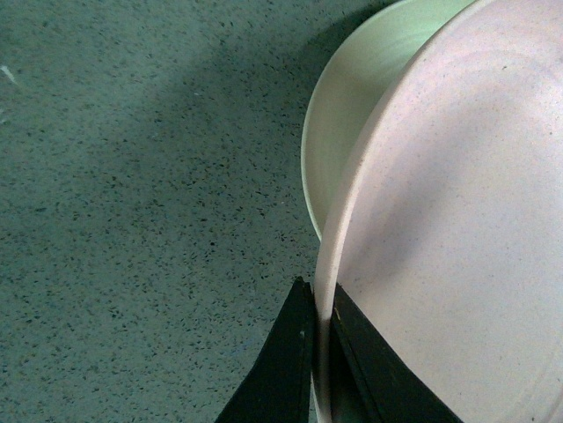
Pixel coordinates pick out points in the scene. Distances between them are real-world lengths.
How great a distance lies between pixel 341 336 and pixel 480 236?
0.317ft

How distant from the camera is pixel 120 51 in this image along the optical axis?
0.775 ft

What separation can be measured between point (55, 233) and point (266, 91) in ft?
0.554

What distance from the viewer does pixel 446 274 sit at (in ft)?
0.446

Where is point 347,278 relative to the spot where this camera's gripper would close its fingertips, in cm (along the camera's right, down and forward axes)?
(1.3, -0.1, 1.3)

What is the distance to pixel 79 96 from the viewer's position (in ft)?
0.764

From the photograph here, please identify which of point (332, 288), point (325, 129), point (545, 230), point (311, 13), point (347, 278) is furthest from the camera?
point (311, 13)

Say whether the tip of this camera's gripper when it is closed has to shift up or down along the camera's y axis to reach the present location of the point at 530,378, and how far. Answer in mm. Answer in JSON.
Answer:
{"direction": "down", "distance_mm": 53}

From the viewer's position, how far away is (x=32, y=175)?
0.228 m

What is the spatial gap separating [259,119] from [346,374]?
0.198 metres

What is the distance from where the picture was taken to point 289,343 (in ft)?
0.238

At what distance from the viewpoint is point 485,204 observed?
142mm

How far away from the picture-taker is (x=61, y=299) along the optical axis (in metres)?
0.227

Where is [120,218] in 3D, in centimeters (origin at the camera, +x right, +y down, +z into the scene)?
(-10.6, 0.1, 23.1)

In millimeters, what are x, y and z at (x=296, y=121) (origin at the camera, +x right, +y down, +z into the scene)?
(10, -66, 242)

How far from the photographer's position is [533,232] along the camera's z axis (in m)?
0.153

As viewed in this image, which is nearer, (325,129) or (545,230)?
(545,230)

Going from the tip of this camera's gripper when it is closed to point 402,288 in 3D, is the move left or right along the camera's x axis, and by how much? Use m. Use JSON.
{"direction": "right", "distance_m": 0.035}

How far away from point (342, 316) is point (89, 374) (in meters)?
0.216

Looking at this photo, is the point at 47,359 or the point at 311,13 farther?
the point at 311,13

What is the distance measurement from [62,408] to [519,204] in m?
0.285

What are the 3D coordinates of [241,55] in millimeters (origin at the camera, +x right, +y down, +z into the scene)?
(-27, -112, 242)

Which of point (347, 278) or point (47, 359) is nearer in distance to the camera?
point (347, 278)

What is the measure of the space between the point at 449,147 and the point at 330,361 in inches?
3.71

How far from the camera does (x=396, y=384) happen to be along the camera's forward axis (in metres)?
0.063

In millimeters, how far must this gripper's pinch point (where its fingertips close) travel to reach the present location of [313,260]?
139

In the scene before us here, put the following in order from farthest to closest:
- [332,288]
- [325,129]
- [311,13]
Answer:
[311,13]
[325,129]
[332,288]
